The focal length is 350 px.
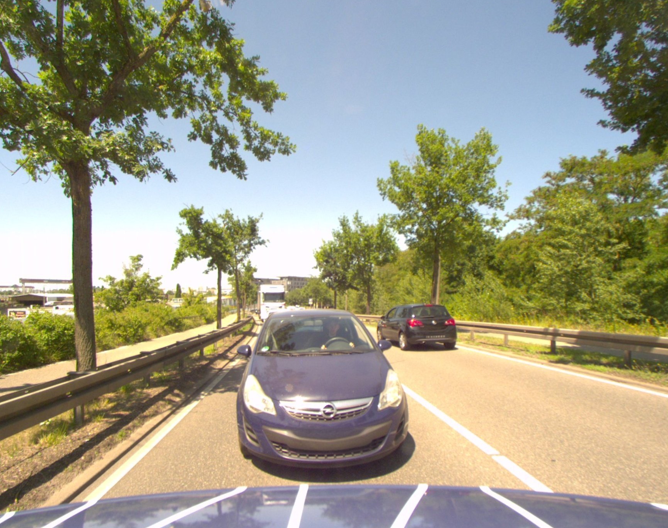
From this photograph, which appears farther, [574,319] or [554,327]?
[574,319]

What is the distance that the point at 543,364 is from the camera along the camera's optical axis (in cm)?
865

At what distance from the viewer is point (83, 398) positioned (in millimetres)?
3460

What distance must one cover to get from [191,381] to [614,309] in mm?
20873

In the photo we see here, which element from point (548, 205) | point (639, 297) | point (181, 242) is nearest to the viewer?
point (181, 242)

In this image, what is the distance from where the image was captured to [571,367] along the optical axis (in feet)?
27.1

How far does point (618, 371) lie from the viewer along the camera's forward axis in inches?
294

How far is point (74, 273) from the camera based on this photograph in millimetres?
4901

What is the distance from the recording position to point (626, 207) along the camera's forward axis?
22.6 m

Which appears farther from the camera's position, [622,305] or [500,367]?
[622,305]

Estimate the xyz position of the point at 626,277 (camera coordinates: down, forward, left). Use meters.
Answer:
(0.82, 18.72, -14.22)

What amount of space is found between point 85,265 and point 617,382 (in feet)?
30.6

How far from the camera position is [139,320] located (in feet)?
50.7

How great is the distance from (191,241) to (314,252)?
2668cm

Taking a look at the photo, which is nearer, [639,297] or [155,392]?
[155,392]

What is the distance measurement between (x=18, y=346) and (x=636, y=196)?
32.2 m

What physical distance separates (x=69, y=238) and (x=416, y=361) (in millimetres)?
8539

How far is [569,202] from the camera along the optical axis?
19.8 m

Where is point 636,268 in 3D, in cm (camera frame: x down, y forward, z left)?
(41, 2074, -1621)

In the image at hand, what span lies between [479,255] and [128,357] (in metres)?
39.3

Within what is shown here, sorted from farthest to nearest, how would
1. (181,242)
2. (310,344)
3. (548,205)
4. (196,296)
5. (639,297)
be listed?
(196,296), (548,205), (639,297), (181,242), (310,344)

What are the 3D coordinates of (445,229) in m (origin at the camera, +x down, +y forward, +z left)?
(-1.53, 17.84, -5.21)

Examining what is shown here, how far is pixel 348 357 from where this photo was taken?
4394 millimetres
